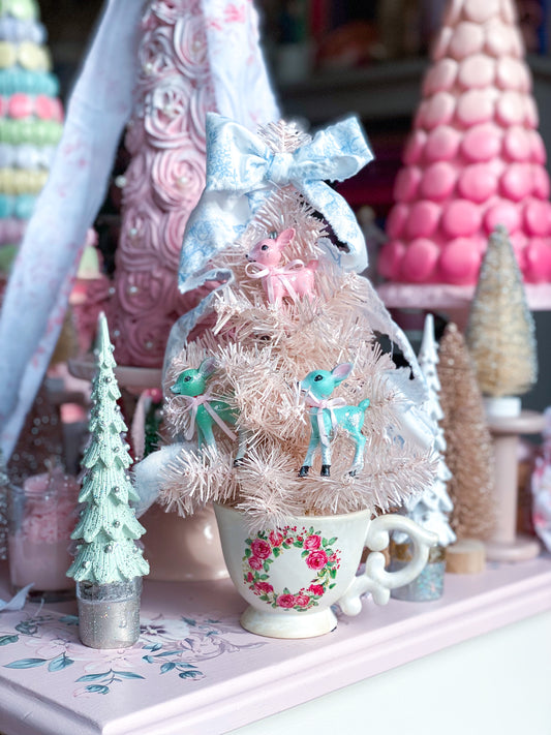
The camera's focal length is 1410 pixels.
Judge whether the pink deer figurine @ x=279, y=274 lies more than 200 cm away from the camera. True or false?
false
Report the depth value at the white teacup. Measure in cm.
86.4 cm
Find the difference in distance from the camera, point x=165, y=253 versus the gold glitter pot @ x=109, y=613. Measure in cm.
16.3 cm
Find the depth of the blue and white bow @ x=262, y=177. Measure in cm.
89.5 cm
